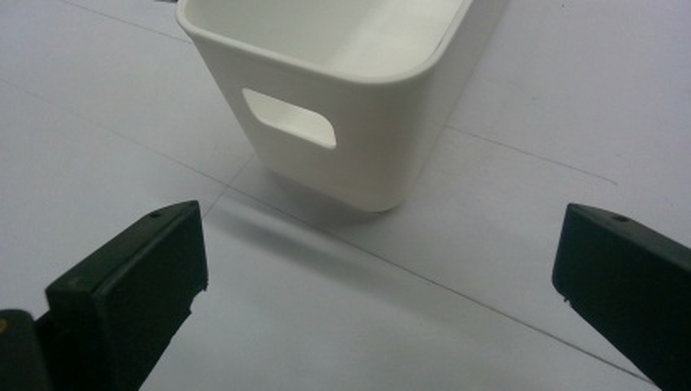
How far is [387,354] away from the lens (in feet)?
0.51

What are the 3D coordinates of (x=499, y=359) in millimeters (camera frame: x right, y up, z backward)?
(66, -70, -151)

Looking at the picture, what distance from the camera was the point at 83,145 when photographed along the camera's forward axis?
227 millimetres

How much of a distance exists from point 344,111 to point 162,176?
0.477ft

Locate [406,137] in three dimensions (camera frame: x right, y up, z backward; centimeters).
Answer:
(2.2, 2.0, -12.6)

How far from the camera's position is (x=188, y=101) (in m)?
0.24

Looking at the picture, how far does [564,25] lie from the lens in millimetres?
259

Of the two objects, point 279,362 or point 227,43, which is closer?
point 227,43

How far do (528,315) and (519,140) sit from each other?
10.1 centimetres

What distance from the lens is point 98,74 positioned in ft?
0.86

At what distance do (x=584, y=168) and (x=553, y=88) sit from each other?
0.06 metres

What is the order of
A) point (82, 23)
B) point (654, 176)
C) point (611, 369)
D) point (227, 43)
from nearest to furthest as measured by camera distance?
1. point (227, 43)
2. point (611, 369)
3. point (654, 176)
4. point (82, 23)

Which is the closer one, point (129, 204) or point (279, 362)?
point (279, 362)

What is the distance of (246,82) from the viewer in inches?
5.07

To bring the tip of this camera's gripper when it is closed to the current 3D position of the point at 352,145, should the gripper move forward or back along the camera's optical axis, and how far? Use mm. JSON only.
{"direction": "forward", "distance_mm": 19}

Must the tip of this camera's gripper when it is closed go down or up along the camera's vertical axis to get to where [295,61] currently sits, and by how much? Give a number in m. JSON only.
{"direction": "up", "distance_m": 0.047}

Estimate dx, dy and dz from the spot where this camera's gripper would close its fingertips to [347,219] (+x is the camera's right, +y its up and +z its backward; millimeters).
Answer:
(-7, -6, -76)

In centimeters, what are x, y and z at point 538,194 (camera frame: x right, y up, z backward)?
(10.4, 0.0, -19.0)

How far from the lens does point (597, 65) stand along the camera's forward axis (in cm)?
23.7

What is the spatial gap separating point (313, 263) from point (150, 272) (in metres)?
0.11

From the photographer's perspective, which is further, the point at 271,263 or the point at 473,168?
the point at 473,168

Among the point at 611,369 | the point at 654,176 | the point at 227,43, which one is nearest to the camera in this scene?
the point at 227,43

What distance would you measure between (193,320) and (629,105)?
10.96 inches

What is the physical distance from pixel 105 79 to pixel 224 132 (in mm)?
115

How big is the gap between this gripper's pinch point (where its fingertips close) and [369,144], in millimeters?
29

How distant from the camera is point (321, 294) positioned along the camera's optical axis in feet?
0.56

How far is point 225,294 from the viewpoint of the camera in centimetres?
17.2
